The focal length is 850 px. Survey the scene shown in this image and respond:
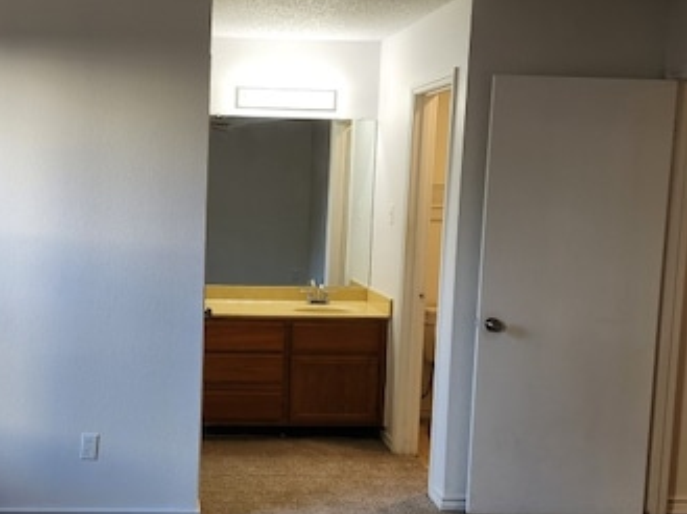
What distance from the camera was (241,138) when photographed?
504cm

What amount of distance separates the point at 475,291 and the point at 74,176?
5.87ft

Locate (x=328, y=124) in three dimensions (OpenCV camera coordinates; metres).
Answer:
(-0.10, -0.80, 5.16)

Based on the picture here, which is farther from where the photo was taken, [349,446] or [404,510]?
[349,446]

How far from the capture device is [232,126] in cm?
501

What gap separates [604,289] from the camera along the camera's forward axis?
377 centimetres

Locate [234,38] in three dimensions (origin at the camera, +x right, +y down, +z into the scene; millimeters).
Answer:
(-634, -1265, 4874)

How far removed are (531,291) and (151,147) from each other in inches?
67.4

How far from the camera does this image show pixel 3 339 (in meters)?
3.24

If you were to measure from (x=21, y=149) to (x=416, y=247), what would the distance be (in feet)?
7.18

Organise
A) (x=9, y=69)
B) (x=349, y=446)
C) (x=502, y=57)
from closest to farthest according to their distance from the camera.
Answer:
1. (x=9, y=69)
2. (x=502, y=57)
3. (x=349, y=446)

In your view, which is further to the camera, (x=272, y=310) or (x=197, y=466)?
(x=272, y=310)

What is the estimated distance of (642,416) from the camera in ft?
12.7

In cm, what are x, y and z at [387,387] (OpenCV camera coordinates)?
(24, 74, 487)

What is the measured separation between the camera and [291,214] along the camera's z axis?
518cm

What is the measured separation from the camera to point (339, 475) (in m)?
4.25

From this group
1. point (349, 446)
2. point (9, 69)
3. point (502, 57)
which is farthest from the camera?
point (349, 446)

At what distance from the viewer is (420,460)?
15.1 ft

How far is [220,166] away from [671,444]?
9.17 feet

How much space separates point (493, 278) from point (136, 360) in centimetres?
155

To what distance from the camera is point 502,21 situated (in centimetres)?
372

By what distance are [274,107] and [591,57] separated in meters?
1.88
